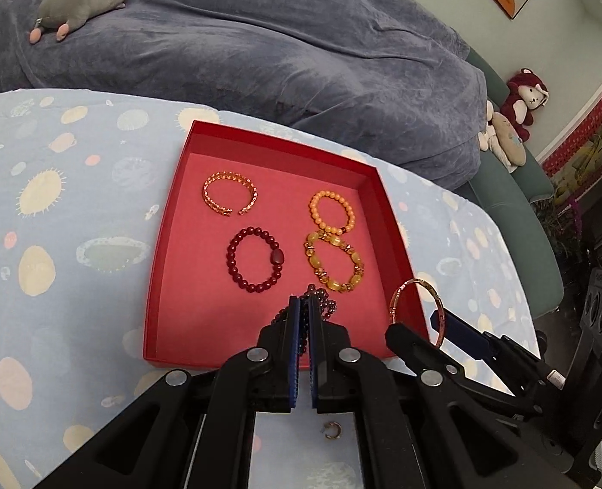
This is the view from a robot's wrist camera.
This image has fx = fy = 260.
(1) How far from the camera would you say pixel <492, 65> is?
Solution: Approx. 122.3 centimeters.
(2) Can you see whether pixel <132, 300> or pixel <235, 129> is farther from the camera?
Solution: Pixel <235, 129>.
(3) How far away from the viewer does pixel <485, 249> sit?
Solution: Approx. 48.2 centimeters.
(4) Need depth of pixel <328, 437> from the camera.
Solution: Approx. 18.6 centimeters.
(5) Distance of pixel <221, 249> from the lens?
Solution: Approx. 24.0 centimeters.
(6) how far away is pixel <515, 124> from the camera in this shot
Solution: Approx. 137.7 centimeters.
